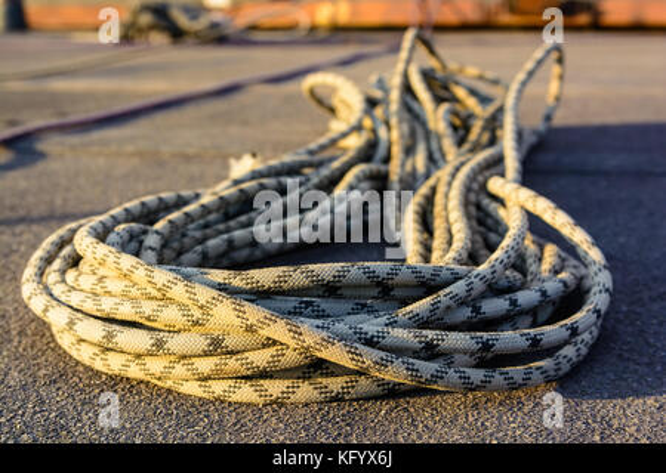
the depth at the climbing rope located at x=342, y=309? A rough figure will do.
0.51 m
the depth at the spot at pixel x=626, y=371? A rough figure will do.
0.51 m
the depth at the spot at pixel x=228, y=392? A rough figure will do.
0.49 m
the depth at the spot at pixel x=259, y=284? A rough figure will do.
0.50 m
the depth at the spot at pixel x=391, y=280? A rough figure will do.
0.51 m
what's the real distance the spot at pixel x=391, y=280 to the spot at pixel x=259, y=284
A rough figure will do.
0.06 m
